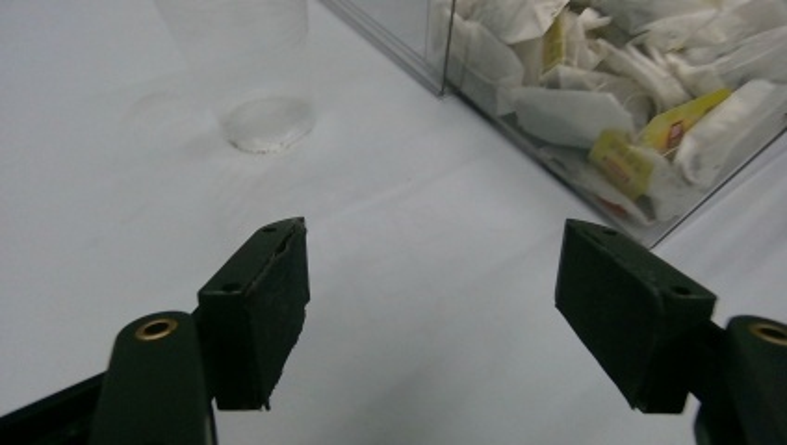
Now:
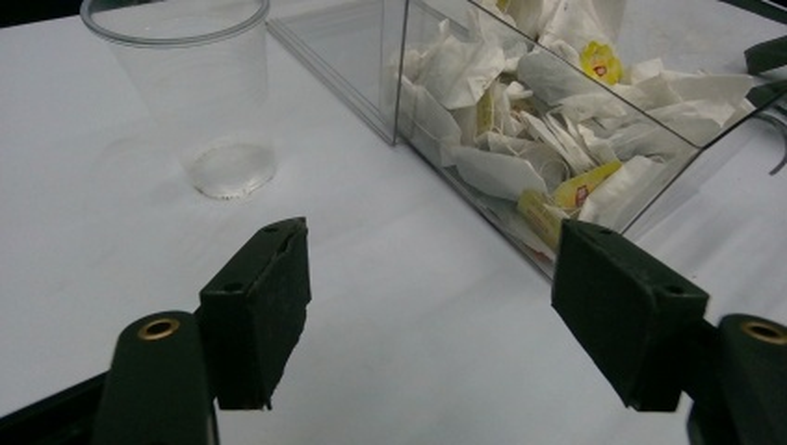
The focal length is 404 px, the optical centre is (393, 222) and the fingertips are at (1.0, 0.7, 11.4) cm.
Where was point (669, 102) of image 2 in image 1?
[780, 23]
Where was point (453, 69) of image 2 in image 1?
[514, 0]
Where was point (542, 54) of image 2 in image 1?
out of view
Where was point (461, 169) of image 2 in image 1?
[521, 116]
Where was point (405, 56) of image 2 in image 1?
out of view
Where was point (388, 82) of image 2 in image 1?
[438, 23]
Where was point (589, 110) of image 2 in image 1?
[681, 35]
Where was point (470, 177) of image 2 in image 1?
[532, 123]
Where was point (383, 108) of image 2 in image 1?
[429, 56]
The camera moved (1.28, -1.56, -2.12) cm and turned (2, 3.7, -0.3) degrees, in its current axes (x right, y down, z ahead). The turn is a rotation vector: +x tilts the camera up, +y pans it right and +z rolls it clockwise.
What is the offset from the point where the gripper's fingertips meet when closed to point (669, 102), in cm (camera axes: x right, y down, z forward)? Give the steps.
Same point in image 1: (780, 23)
Lens distortion: small
Without the rotation = (780, 23) rotated by (-2, -3.7, 0.3) degrees = (728, 53)
Disparity in x = 728 − 669 = 59 px
Pixels from centre = 728 − 393 = 335 px
Depth = (focal length × move right − pixels from centre × move ahead) / disparity = (404 × 1.28 − 335 × (-2.12)) / 59 = (517.12 − (-710.2)) / 59 = 1227.32 / 59 = 20.8 cm
Right of the camera ≈ 14.3 cm
Down from the camera ≈ -6.3 cm
From the fingertips = (right, down, depth) − fingertips = (14.3, -6.3, 20.8) − (1.0, 0.7, 11.4) = (13.3, -7.0, 9.4) cm
Between the fingers? no
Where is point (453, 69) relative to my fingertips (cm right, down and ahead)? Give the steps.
Same point in image 1: (514, 0)
Lens distortion: small
Without the rotation = (514, 0) rotated by (-2, -3.7, 0.3) degrees = (485, 22)
Disparity in y = 22 − 69 = -47 px
Pixels from centre = 22 − 222 = -200 px
Depth = (focal length × move down − pixels from centre × move ahead) / disparity = (404 × (-1.56) − (-200) × (-2.12)) / (-47) = (-630.24 − 424) / (-47) = -1054.24 / (-47) = 22.4 cm
Right of the camera = (x − centre x) × depth / focal length = (453 − 393) × 22.4 / 404 = 3.3 cm
Down from the camera = (y − centre y) × depth / focal length = (69 − 222) × 22.4 / 404 = -8.5 cm
From the fingertips = (right, down, depth) − fingertips = (3.3, -8.5, 22.4) − (1.0, 0.7, 11.4) = (2.3, -9.2, 11.0) cm
Between the fingers? no
